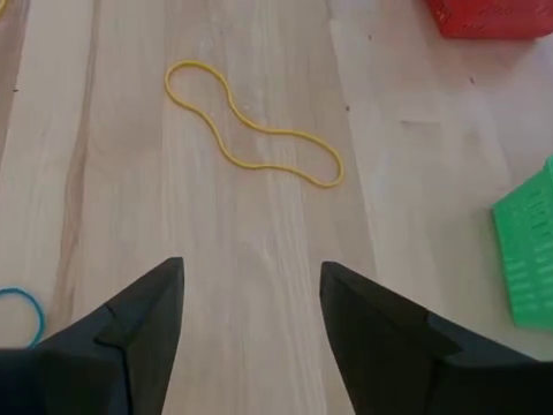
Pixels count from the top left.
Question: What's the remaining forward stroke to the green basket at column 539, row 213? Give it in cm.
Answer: roughly 12.5 cm

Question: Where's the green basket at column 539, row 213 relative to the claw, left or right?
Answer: right

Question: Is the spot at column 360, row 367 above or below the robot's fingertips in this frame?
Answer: below

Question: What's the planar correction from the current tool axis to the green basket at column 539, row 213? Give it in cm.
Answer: 19.3 cm to the right, 3.0 cm down

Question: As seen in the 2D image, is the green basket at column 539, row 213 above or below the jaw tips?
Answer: above

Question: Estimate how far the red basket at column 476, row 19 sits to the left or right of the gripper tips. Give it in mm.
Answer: 210 mm to the right

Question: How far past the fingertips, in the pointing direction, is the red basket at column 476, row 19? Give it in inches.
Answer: roughly 10.4 in

